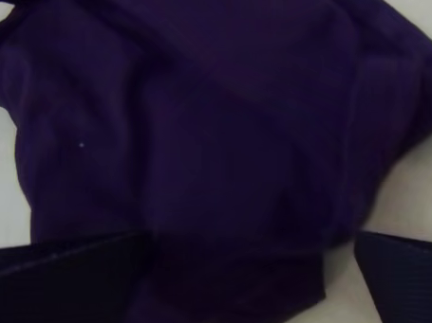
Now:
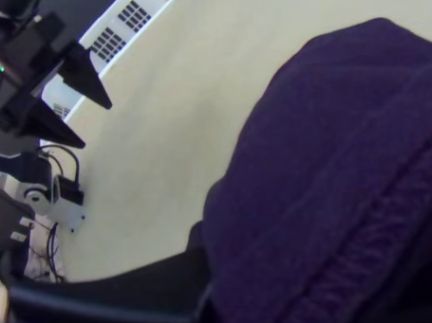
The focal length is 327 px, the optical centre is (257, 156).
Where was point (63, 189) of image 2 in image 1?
out of view
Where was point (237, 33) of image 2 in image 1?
out of view
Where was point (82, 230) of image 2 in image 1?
out of view
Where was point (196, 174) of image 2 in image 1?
hidden
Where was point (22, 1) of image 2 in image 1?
out of view
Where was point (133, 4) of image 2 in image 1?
out of view
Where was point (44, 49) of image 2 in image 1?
out of view
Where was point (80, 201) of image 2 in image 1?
out of view
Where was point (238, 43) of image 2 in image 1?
out of view
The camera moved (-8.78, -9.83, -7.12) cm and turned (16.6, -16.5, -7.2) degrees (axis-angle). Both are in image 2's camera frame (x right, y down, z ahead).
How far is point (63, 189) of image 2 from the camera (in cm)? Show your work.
Match in image 1: out of view, so can't triangulate
Estimated depth ≈ 50.2 cm
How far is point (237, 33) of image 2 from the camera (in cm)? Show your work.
Match in image 1: out of view, so can't triangulate
Estimated depth ≈ 49.6 cm
